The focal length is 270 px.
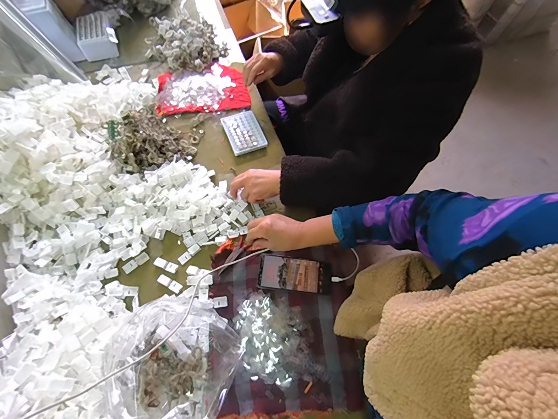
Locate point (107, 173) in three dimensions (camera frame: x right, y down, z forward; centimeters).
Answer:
(-41.1, -8.6, 64.6)

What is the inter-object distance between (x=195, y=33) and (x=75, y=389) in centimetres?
95.7

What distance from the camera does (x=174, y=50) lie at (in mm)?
835

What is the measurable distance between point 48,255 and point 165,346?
0.33m

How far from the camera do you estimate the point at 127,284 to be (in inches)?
22.91

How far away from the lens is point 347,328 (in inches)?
19.52

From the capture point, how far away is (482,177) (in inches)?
52.77

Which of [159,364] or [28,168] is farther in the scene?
[28,168]

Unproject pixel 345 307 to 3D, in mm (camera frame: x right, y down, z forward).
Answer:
(126, 186, 511)

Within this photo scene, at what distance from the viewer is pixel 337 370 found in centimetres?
52.6

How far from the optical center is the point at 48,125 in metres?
0.63

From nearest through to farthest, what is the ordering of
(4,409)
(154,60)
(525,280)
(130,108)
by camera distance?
(525,280), (4,409), (130,108), (154,60)

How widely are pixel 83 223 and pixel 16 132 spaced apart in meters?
0.23

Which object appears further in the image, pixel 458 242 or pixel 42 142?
pixel 42 142

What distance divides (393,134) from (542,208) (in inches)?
18.91

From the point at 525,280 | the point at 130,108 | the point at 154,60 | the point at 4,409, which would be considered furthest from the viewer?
the point at 154,60

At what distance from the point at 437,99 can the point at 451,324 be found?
22.05 inches

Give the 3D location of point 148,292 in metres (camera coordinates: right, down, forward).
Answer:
(-0.278, 0.178, 0.576)

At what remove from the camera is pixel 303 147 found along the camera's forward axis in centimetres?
98.8

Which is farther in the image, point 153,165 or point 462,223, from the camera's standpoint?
point 153,165

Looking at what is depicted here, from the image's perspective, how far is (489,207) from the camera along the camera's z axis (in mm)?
275

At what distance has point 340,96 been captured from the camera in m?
0.64

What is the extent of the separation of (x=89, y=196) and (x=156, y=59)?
524 millimetres
